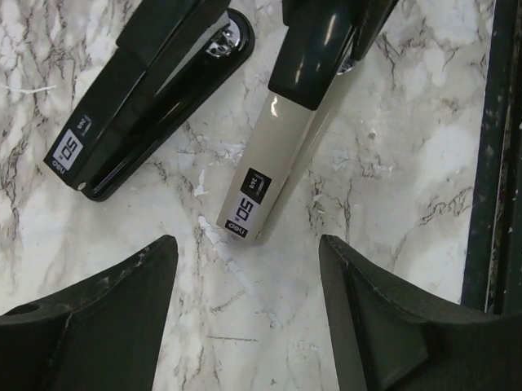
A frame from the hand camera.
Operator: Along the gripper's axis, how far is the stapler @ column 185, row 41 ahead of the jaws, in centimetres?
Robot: 10.3
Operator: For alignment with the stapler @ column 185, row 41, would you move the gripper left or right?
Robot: left
